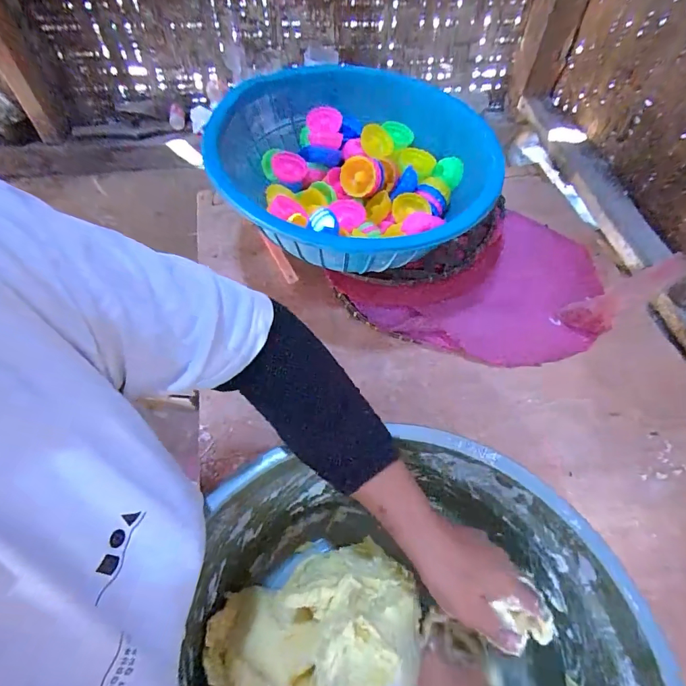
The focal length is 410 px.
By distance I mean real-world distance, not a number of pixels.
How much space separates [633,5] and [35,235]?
1066mm

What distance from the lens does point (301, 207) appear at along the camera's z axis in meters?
0.642

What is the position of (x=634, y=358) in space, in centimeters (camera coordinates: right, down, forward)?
(44.3, 2.3, 62.7)

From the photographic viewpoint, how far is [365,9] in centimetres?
88.1

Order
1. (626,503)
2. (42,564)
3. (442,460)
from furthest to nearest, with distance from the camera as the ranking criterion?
(626,503) > (442,460) > (42,564)

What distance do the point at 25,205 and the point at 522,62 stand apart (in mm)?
1188

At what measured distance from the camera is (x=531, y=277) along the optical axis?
690 mm

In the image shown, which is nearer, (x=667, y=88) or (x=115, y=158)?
(x=667, y=88)

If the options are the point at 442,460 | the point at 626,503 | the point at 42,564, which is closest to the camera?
the point at 42,564

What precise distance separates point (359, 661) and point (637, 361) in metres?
0.566

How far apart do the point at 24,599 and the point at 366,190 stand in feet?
2.034

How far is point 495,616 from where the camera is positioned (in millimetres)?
325

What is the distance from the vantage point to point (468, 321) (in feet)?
2.118

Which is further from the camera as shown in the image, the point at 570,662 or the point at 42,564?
the point at 570,662

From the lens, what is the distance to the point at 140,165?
99.9cm

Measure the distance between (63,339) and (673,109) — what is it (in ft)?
3.301

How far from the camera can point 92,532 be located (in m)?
0.217

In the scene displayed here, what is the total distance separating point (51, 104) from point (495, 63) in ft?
3.387

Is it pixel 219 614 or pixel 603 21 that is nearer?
pixel 219 614

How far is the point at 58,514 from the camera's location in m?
0.204

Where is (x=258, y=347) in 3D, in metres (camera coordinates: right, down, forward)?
(-0.065, 0.003, 0.317)

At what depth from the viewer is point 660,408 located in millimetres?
585

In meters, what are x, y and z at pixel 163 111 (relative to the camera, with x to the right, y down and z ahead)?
(-0.426, -0.549, 0.977)
